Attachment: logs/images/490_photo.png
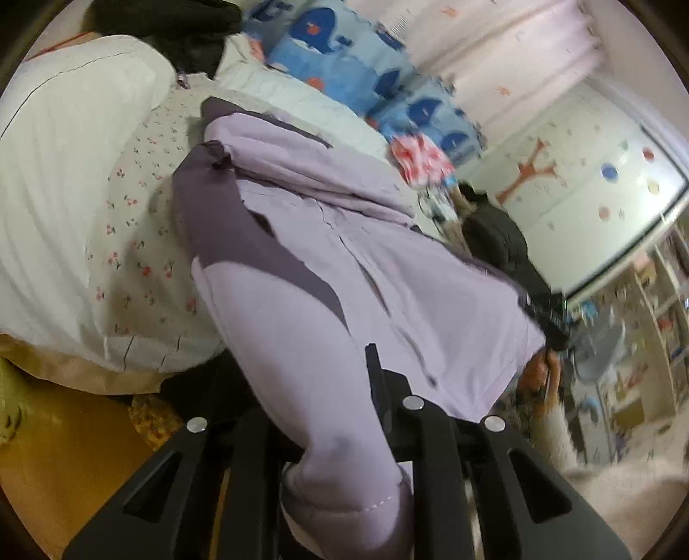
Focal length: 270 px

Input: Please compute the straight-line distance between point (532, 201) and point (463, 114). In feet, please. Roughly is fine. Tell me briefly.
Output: Close to 3 ft.
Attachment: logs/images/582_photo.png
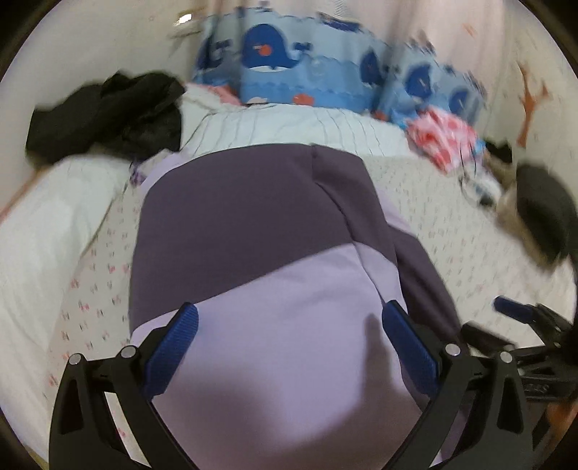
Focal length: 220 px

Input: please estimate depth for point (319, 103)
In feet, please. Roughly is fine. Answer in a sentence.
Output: I'd estimate 3 ft.
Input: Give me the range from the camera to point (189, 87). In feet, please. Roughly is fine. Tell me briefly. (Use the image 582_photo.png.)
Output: Maybe 2 ft.
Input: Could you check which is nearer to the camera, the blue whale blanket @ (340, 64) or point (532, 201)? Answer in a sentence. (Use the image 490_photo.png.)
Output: The blue whale blanket @ (340, 64) is in front.
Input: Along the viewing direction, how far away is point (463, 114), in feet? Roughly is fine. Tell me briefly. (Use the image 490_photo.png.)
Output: Estimated at 4 ft.
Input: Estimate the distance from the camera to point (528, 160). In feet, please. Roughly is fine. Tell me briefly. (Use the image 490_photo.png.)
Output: Maybe 5 ft.
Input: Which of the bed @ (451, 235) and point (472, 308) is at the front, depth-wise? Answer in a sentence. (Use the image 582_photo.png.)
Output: The closer one is point (472, 308).
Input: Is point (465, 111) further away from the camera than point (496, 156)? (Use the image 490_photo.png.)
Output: No.
